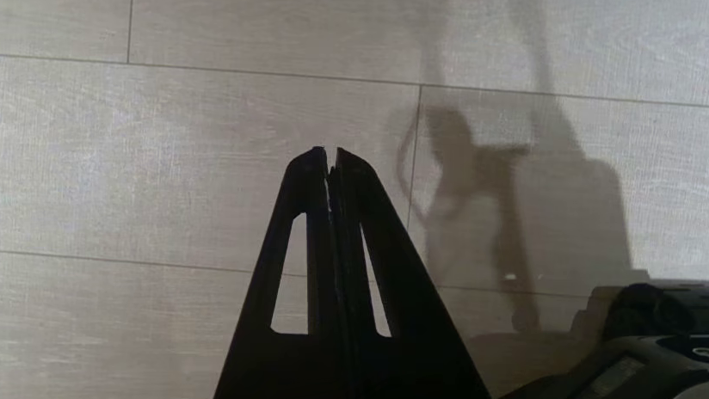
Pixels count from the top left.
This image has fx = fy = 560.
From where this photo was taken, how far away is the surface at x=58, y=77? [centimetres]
Its depth is about 52.1 cm.
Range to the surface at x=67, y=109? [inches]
Its depth is about 20.7 in.
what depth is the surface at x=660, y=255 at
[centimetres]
Depth: 59.8 cm.
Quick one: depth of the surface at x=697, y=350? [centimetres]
39.3 cm or so.
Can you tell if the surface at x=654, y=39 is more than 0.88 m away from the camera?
No
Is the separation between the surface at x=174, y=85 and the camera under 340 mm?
No
